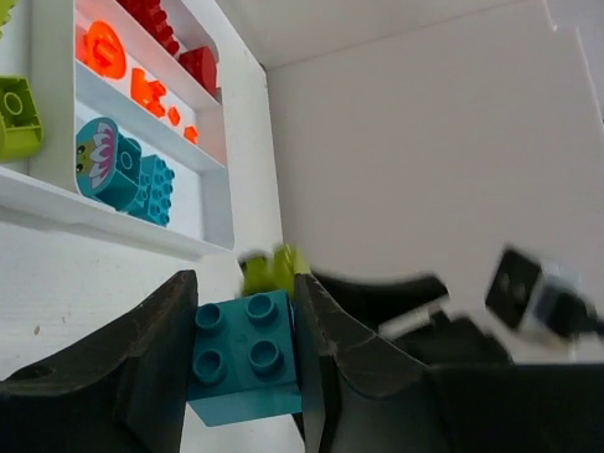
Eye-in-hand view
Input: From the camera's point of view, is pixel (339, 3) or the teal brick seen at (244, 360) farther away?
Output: pixel (339, 3)
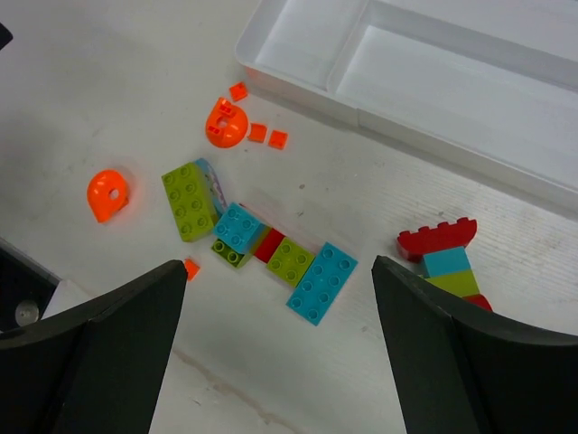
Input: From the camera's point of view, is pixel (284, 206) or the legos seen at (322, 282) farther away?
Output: pixel (284, 206)
